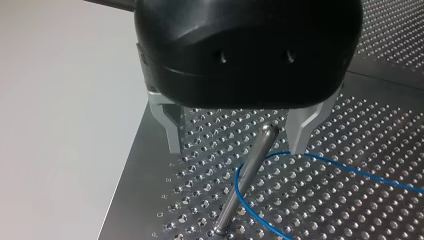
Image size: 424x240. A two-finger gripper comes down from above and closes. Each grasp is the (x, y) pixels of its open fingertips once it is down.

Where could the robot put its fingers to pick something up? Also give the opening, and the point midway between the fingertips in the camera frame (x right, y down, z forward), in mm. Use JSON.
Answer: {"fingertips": [[233, 161], [281, 167]], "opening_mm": 34, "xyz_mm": [28, 24, 206]}

